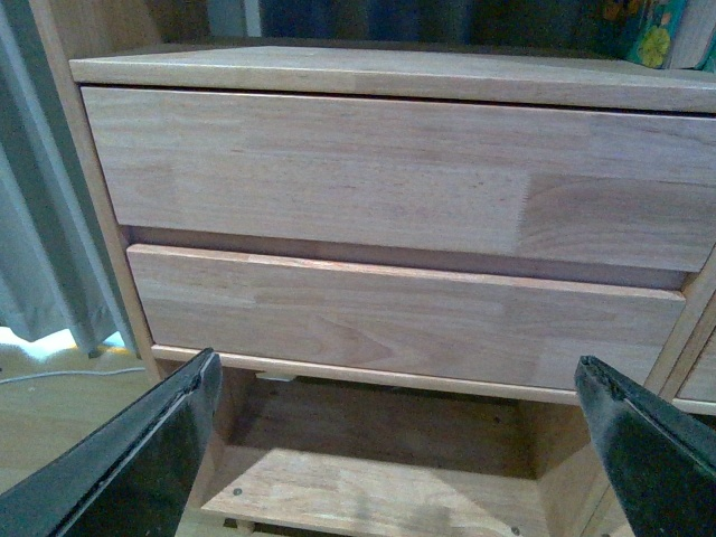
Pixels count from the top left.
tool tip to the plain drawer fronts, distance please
287 mm.
